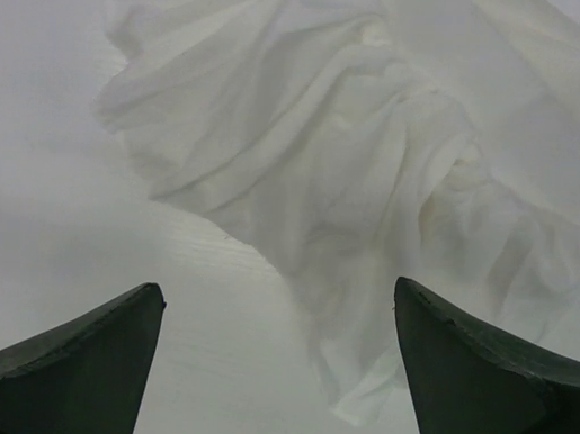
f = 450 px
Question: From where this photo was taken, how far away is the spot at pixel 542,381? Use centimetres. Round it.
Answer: 7 centimetres, roughly.

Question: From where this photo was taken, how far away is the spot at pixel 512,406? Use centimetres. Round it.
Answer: 7 centimetres, roughly.

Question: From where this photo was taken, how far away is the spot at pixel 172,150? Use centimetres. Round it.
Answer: 28 centimetres, roughly.

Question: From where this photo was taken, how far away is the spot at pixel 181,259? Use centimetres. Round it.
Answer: 30 centimetres, roughly.

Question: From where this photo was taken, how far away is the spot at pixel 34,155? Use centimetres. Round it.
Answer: 30 centimetres, roughly.

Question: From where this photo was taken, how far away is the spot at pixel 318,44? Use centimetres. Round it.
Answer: 25 centimetres, roughly.

